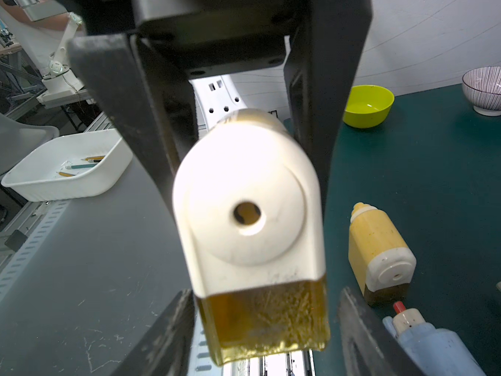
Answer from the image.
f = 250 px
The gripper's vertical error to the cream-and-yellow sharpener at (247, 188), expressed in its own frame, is 5.0 cm up.
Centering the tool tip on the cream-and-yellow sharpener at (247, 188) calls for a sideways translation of 0.5 cm to the left.
